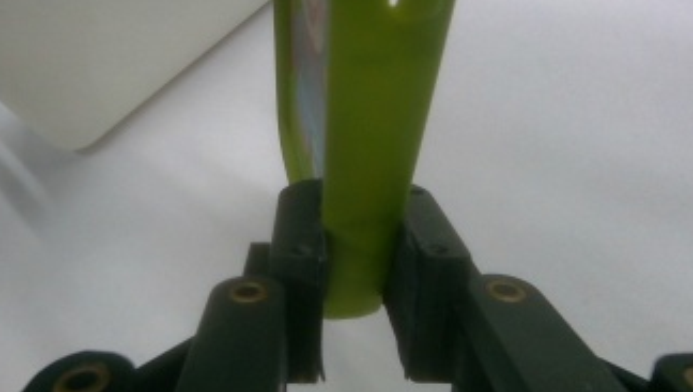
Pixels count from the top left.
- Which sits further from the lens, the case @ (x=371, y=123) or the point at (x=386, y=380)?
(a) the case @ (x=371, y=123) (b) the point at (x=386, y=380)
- (b) the point at (x=386, y=380)
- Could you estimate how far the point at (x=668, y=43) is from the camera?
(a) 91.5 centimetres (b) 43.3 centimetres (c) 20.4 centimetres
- (c) 20.4 centimetres
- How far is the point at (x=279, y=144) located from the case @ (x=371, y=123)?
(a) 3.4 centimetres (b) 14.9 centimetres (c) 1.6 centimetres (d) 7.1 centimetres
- (b) 14.9 centimetres
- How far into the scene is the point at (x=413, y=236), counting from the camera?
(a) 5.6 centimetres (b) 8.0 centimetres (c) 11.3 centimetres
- (b) 8.0 centimetres
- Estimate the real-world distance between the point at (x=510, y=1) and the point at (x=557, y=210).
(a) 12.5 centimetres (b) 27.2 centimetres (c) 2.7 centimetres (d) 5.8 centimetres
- (a) 12.5 centimetres
